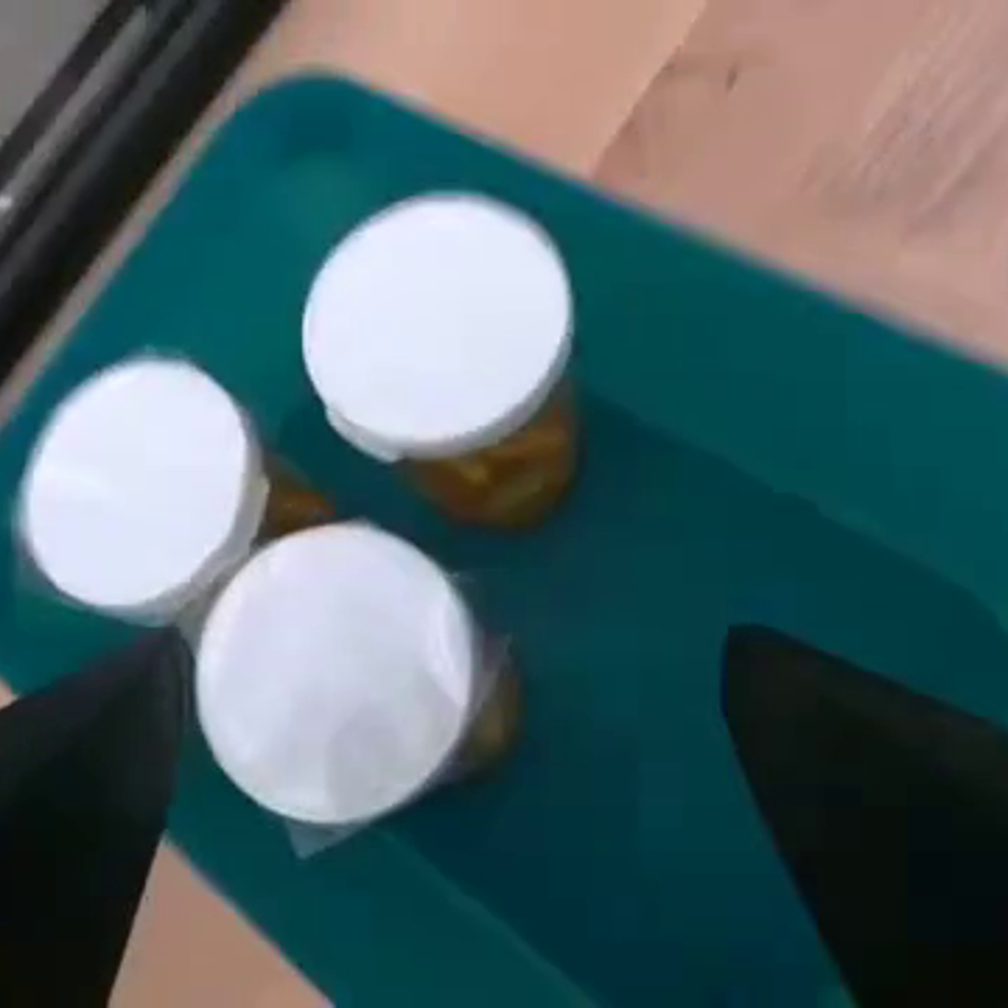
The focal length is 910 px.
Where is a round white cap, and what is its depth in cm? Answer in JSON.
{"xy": [141, 488], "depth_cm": 15.3}
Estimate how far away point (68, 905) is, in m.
0.076
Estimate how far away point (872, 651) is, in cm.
17.5
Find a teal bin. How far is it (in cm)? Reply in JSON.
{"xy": [847, 491], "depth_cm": 17.5}
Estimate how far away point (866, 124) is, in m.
0.203
